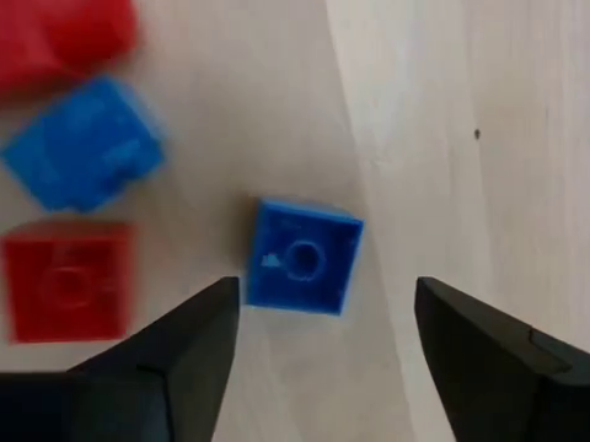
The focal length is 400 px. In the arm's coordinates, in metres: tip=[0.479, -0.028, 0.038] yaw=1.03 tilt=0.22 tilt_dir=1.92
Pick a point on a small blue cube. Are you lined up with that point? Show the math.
Small blue cube: pixel (304, 255)
Going straight down, the gripper lands at: (312, 265)
Error right in the picture: about -0.003 m
Error up in the picture: about 0.003 m
Picture right, in the arm's axes = (cos(yaw), sin(yaw)) = (cos(1.03), sin(1.03)) = (0.515, 0.857)
Picture up, in the arm's axes = (-sin(yaw), cos(yaw)) = (-0.857, 0.515)
Move = error right * picture right + error up * picture up = -0.003 * (0.515, 0.857) + 0.003 * (-0.857, 0.515) = (-0.004, -0.001) m
Target = tip + move = (0.479, -0.028) + (-0.004, -0.001) = (0.475, -0.029) m
Length of the move = sqrt((-0.004)^2 + (-0.001)^2) = 0.004 m
Lined up (within 0.02 m)? 0.004 < 0.02, so yes
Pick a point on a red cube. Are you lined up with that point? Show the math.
Red cube: pixel (65, 281)
Going straight down, the gripper lands at: (312, 265)
Error right in the picture: about -0.075 m
Error up in the picture: about -0.001 m
Picture right, in the arm's axes = (cos(yaw), sin(yaw)) = (cos(1.03), sin(1.03)) = (0.515, 0.857)
Picture up, in the arm's axes = (-sin(yaw), cos(yaw)) = (-0.857, 0.515)
Move = error right * picture right + error up * picture up = -0.075 * (0.515, 0.857) + (-0.001) * (-0.857, 0.515) = (-0.038, -0.065) m
Target = tip + move = (0.479, -0.028) + (-0.038, -0.065) = (0.441, -0.093) m
Length of the move = sqrt((-0.038)^2 + (-0.065)^2) = 0.075 m
Lined up (within 0.02 m)? 0.075 >= 0.02, so no
